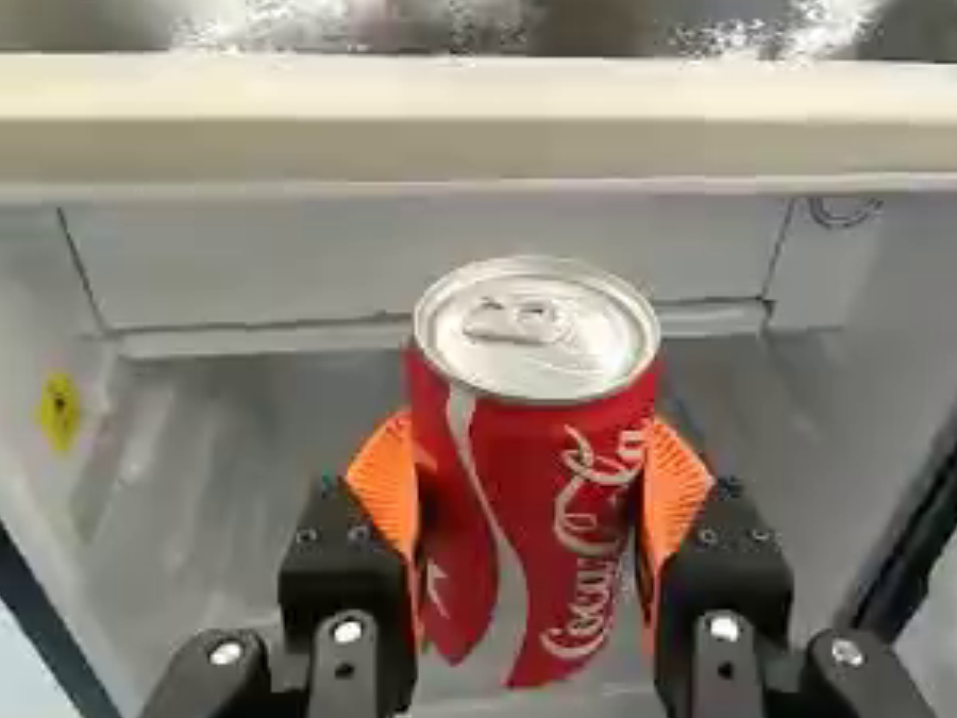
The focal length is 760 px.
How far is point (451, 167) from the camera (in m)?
0.236
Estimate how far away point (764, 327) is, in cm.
43.0
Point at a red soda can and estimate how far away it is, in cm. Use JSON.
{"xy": [534, 359], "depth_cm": 16.5}
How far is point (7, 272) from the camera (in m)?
0.294
